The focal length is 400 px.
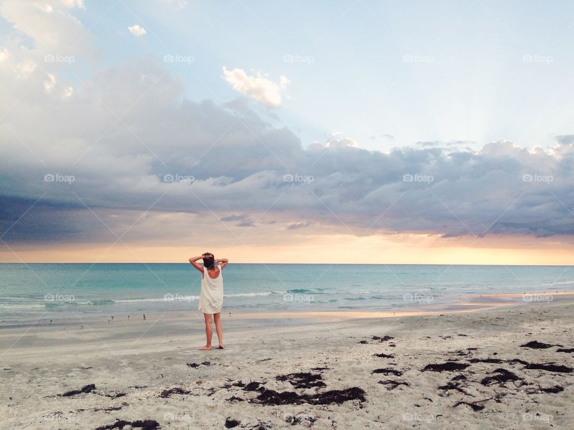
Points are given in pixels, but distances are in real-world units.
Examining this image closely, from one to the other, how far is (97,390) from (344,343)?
657cm

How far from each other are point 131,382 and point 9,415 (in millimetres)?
2060

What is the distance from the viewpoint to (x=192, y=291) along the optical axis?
43188 mm

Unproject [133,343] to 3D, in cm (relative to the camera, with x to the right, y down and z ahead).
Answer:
(-460, 385, 1185)

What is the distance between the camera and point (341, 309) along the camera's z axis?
23.8m

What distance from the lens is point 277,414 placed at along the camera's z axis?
5.59 m

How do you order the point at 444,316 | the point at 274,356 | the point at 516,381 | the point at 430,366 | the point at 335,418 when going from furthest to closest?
the point at 444,316
the point at 274,356
the point at 430,366
the point at 516,381
the point at 335,418

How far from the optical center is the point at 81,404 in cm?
627

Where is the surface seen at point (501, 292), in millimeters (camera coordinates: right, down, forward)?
(20839, 7586, 38562)

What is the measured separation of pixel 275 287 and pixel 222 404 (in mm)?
46092

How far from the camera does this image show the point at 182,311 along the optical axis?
21219mm

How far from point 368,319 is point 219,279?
947 centimetres

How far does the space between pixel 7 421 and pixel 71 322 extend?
1257 centimetres

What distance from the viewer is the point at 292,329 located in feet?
47.5

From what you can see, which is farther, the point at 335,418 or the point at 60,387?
the point at 60,387

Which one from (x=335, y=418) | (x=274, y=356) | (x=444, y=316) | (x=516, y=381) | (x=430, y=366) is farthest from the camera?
(x=444, y=316)

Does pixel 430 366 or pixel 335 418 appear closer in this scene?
pixel 335 418

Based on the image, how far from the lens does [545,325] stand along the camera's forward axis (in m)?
13.7

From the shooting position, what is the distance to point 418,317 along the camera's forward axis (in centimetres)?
1722

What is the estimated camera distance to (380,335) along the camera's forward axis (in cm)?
1252

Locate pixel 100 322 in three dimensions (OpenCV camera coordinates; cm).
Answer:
(-805, 463, 1709)

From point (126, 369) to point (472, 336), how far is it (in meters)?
9.58

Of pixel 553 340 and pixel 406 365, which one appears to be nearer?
pixel 406 365
